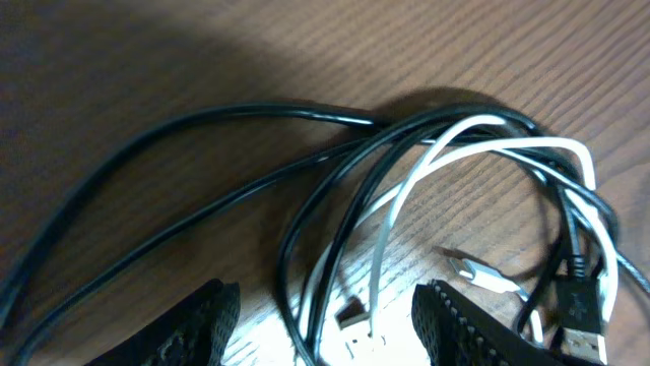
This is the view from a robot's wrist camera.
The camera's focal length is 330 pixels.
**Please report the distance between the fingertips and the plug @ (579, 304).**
About 10.6cm.

